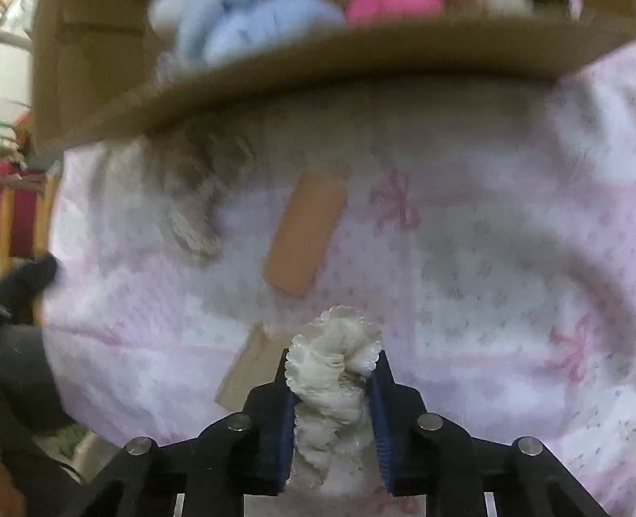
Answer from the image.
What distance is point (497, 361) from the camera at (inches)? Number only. 4.2
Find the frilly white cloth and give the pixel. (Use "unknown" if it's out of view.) (331, 361)
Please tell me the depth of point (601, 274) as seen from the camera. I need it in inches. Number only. 3.3
